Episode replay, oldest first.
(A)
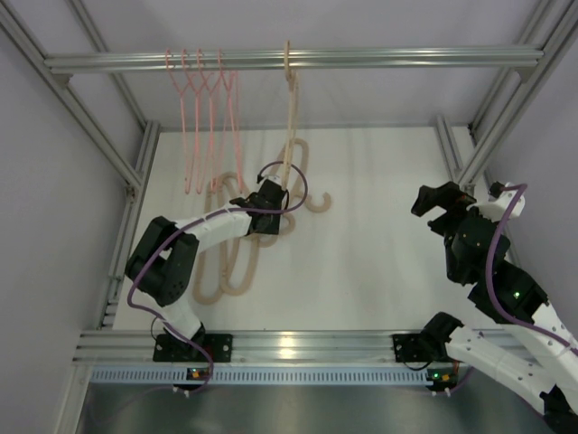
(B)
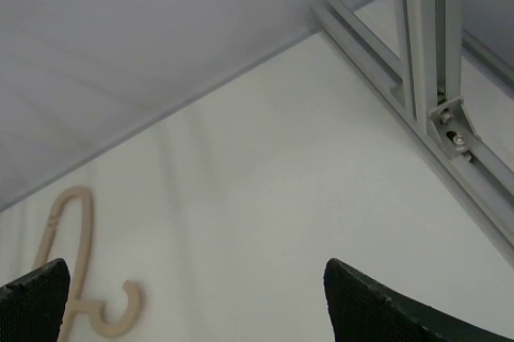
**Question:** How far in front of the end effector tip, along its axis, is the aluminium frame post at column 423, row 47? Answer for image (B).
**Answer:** 261 mm

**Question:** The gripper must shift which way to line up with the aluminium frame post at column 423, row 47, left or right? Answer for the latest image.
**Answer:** right

